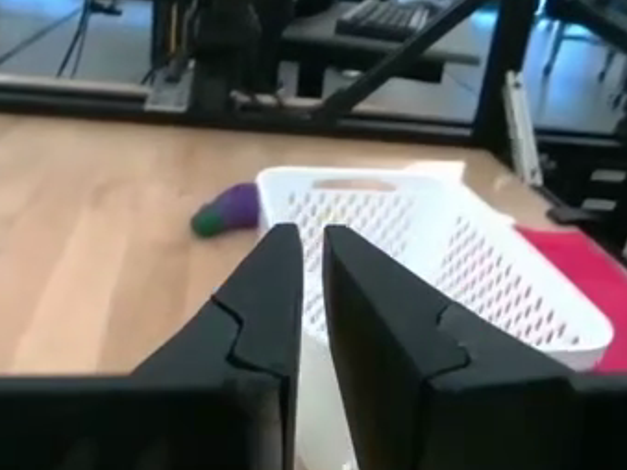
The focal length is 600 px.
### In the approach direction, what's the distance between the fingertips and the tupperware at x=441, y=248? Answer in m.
0.291 metres or so.

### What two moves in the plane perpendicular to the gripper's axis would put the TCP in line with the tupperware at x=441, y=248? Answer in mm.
Go 120 millimetres to the right and 160 millimetres down.

